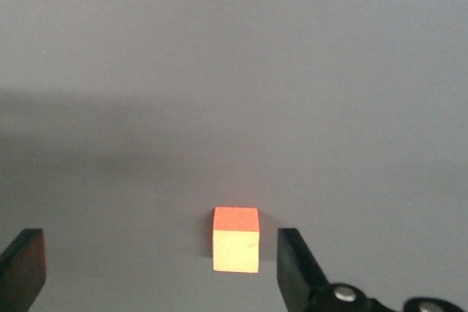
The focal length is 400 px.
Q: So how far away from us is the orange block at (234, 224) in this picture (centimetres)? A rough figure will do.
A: 54 centimetres
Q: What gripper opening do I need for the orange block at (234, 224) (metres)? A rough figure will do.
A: 0.06 metres
